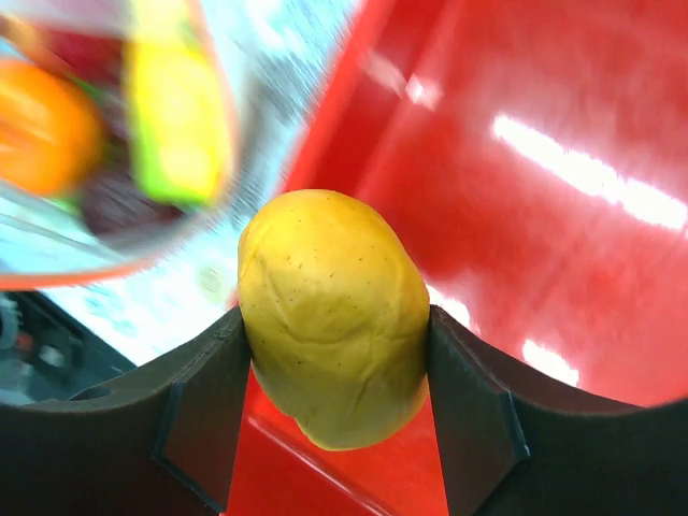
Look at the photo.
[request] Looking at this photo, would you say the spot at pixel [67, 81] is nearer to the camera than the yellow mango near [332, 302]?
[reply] no
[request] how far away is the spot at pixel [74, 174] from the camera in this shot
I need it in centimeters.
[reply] Approximately 26.0 centimeters.
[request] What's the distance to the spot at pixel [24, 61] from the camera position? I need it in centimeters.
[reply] Estimated at 23.7 centimeters.
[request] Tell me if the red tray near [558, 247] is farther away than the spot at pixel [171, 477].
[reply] yes
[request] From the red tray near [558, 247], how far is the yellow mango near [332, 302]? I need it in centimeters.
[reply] Somewhere around 17.9 centimeters.
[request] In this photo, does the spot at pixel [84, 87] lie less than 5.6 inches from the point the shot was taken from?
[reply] no
